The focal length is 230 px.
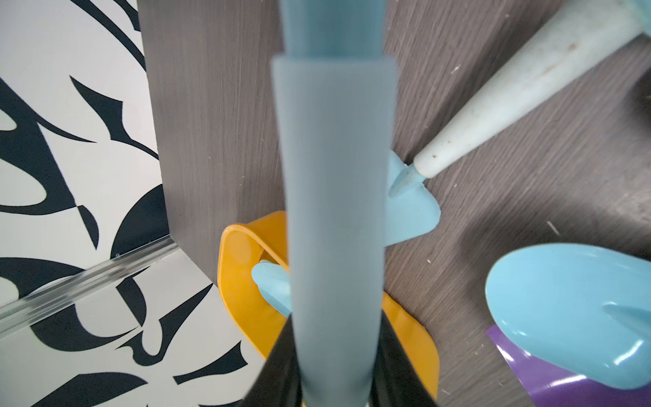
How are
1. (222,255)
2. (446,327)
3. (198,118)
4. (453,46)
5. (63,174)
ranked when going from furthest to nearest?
(63,174) > (198,118) > (222,255) > (446,327) > (453,46)

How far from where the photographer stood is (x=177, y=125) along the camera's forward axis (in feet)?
1.135

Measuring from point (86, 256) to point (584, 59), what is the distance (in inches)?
26.42

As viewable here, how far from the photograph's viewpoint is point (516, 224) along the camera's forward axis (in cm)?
14.2

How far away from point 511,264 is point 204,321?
21.82 inches

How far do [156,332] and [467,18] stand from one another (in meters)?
0.632

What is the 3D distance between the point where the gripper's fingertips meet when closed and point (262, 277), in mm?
175

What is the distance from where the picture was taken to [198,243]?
1.438 feet

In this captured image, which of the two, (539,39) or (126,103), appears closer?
(539,39)

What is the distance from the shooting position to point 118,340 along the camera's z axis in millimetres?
423

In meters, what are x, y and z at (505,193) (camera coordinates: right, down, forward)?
(0.108, -0.001, 0.141)

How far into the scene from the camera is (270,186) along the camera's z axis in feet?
0.868

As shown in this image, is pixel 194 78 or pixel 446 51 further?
pixel 194 78

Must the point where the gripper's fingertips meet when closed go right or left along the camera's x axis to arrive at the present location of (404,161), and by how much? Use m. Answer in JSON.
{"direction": "right", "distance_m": 0.055}

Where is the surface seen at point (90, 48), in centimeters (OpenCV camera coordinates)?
(-33.4, -19.0, 31.4)

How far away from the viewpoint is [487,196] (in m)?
0.147

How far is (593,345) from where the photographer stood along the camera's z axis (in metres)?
0.121

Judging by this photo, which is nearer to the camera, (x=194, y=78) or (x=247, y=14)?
(x=247, y=14)

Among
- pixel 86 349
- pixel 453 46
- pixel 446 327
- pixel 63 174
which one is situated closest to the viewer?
pixel 453 46

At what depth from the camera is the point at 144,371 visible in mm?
400

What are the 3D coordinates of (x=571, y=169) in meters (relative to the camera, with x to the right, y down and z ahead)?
(0.130, -0.013, 0.122)

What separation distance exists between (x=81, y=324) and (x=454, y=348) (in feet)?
2.067

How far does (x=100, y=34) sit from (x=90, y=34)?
0.010 meters

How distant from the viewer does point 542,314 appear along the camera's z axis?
0.127 meters

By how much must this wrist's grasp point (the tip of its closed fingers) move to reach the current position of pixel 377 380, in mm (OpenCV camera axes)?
(12, -5, -35)

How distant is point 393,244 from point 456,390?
0.139 metres

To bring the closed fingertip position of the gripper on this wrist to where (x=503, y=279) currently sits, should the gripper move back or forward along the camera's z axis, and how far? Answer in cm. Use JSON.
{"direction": "forward", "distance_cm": 3.4}
